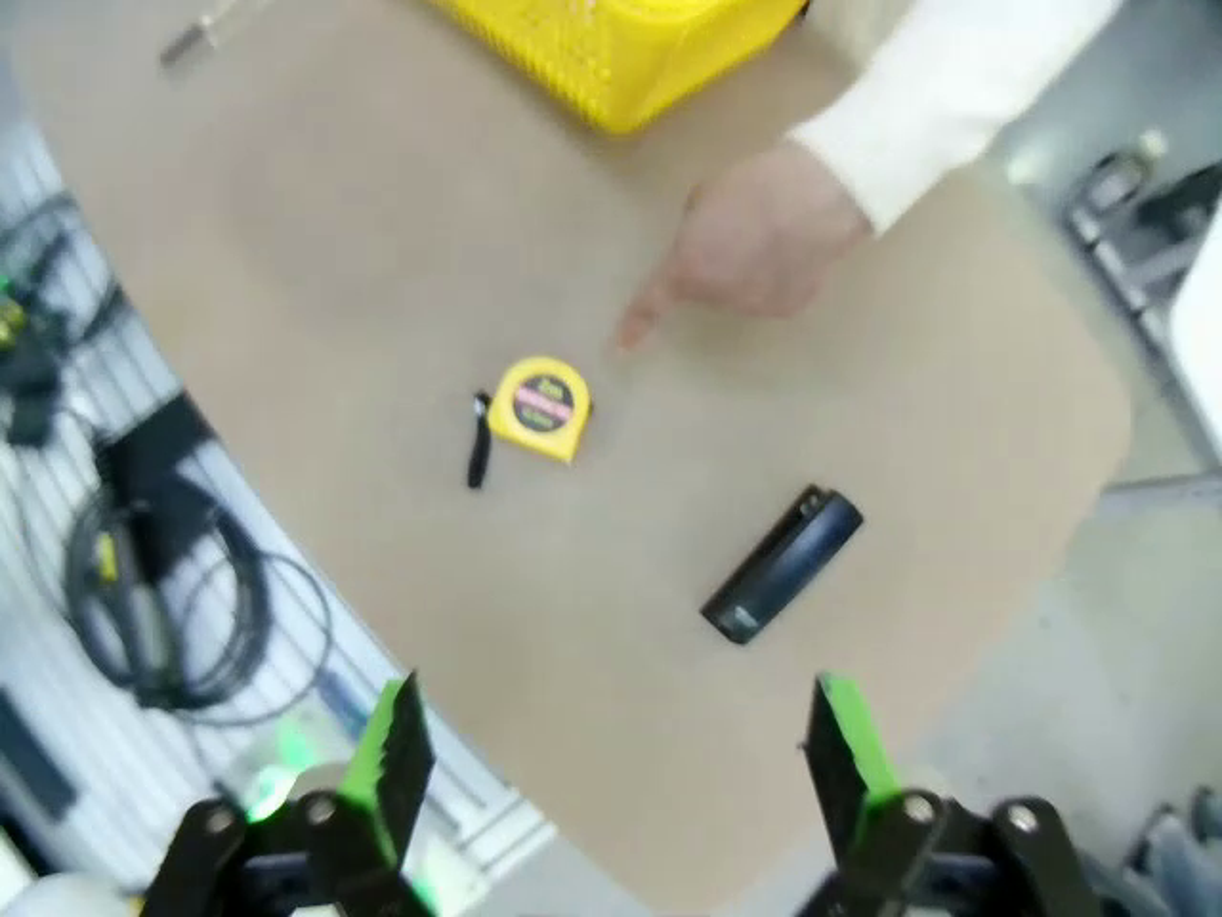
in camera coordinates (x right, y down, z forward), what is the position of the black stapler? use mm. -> (128, 28, 409)
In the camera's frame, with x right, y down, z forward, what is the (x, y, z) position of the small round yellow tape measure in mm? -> (-44, -45, 429)
